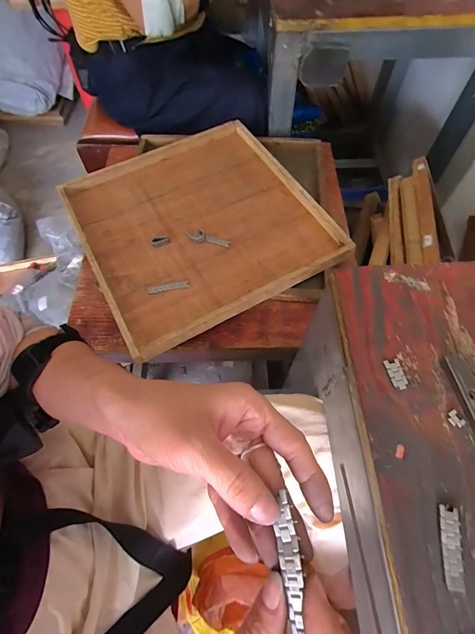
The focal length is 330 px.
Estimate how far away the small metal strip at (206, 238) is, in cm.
57.8
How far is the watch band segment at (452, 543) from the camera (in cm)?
21.5
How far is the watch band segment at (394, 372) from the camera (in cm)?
26.8
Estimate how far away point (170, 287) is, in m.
0.533
